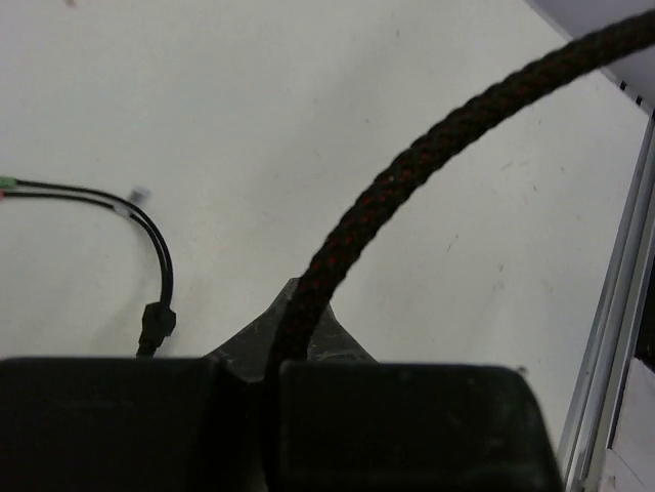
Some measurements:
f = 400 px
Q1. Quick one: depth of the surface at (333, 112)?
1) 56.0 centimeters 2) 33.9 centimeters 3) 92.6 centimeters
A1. 2)

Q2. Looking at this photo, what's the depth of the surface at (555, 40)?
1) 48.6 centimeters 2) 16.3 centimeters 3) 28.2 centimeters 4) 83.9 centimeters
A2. 1)

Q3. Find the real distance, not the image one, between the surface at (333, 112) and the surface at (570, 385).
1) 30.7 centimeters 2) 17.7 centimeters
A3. 1)

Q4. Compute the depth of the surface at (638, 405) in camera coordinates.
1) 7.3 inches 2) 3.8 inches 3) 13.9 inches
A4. 3)

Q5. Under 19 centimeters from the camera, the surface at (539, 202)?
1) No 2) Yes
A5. 1)

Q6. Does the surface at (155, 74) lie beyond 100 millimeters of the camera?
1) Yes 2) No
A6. 1)

